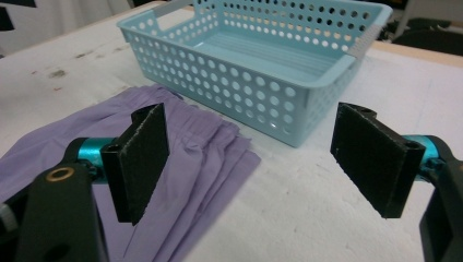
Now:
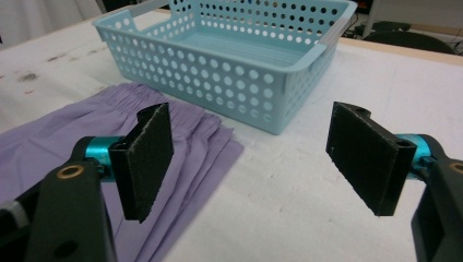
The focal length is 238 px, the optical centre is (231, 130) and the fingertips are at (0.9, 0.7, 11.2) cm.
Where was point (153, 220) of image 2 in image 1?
[166, 231]
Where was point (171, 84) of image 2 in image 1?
[191, 88]
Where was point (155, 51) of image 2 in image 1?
[176, 55]
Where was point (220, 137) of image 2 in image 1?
[236, 147]
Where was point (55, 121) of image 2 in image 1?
[78, 122]
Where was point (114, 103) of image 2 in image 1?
[134, 106]
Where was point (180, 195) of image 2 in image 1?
[194, 207]
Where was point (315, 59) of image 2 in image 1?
[341, 73]
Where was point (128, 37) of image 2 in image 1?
[150, 40]
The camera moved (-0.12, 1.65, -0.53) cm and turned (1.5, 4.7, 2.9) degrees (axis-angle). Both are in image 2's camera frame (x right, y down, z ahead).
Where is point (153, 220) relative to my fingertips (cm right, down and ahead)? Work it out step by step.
Same point in image 1: (166, 231)
Lens distortion: small
Corrected for the turn = (166, 231) rotated by (-1.5, -4.7, -2.9) degrees = (149, 245)
Shift in y = 245 − 220 = 25 px
Pixels from centre = 245 − 130 = 115 px
Depth = (focal length × move down − pixels from centre × move ahead) / shift = (238 × 1.65 − 115 × (-0.53)) / 25 = (392.7 − (-60.95)) / 25 = 453.65 / 25 = 18.1 cm
Right of the camera = (x − centre x) × depth / focal length = (153 − 231) × 18.1 / 238 = -5.9 cm
Down from the camera = (y − centre y) × depth / focal length = (220 − 130) × 18.1 / 238 = 6.8 cm
From the fingertips = (right, down, depth) − fingertips = (-5.9, 6.8, 18.1) − (0.9, 0.7, 11.2) = (-6.8, 6.1, 6.9) cm
Is that point where the fingertips would close? no
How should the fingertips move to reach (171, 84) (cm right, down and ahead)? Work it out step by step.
Same point in image 1: (191, 88)
Lens distortion: small
Corrected for the turn = (191, 88) rotated by (-1.5, -4.7, -2.9) degrees = (169, 96)
Shift in y = 96 − 84 = 12 px
Pixels from centre = 96 − 130 = -34 px
Depth = (focal length × move down − pixels from centre × move ahead) / shift = (238 × 1.65 − (-34) × (-0.53)) / 12 = (392.7 − 18.02) / 12 = 374.68 / 12 = 31.2 cm
Right of the camera = (x − centre x) × depth / focal length = (171 − 231) × 31.2 / 238 = -7.9 cm
Down from the camera = (y − centre y) × depth / focal length = (84 − 130) × 31.2 / 238 = -6.0 cm
From the fingertips = (right, down, depth) − fingertips = (-7.9, -6.0, 31.2) − (0.9, 0.7, 11.2) = (-8.8, -6.7, 20.0) cm
Is that point where the fingertips would close? no
